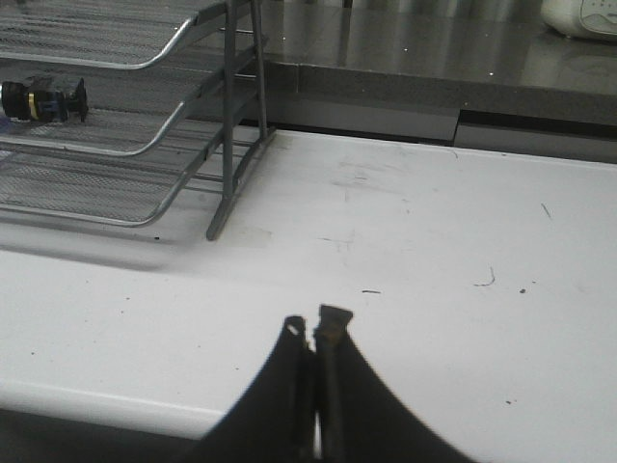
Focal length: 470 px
Prompt: Depth reading at point x=352, y=415?
[A] 65.9 cm
[B] 31.5 cm
[C] 7.2 cm
[D] 15.1 cm
Response: [C]

Prompt: Depth to point x=588, y=351, please.
[A] 8.9 cm
[B] 34.9 cm
[C] 17.6 cm
Response: [B]

Prompt: point x=334, y=420 further than 4 cm from cam
[A] Yes
[B] No
Response: [A]

